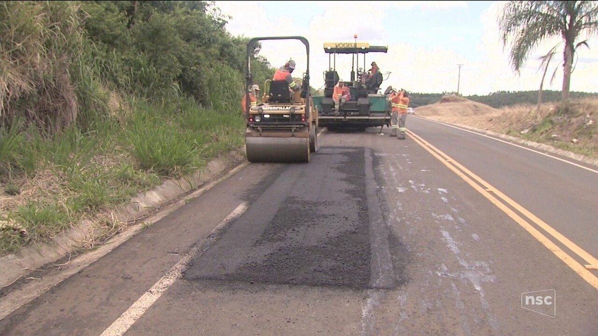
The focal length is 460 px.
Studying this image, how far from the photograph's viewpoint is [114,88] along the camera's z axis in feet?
34.3

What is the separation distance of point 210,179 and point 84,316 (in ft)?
17.9

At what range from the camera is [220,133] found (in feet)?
39.9

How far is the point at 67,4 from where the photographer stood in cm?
833

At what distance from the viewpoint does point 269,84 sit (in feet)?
35.9

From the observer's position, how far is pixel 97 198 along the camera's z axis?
5.75 metres

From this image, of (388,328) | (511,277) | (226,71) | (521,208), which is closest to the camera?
(388,328)

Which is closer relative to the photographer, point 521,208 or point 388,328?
point 388,328

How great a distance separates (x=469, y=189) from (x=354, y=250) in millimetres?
3870

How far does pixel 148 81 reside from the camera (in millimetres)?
11859

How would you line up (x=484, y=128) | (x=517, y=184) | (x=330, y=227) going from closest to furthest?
(x=330, y=227)
(x=517, y=184)
(x=484, y=128)

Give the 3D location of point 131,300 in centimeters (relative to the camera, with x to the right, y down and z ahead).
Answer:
(-138, 109, 375)

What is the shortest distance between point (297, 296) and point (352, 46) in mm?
15991

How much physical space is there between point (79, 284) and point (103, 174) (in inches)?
110

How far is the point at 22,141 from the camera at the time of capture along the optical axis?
630 centimetres

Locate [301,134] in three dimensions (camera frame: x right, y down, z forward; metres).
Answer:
(0.05, -0.74, 10.09)

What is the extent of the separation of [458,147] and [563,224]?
29.2 feet

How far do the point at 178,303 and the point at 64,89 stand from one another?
223 inches

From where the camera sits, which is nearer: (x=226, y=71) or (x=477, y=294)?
(x=477, y=294)

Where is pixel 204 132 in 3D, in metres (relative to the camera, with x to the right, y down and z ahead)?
(-2.36, -0.90, 11.43)

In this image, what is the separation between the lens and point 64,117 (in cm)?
783

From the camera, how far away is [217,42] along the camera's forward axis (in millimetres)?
16625

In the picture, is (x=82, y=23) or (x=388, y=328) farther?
(x=82, y=23)
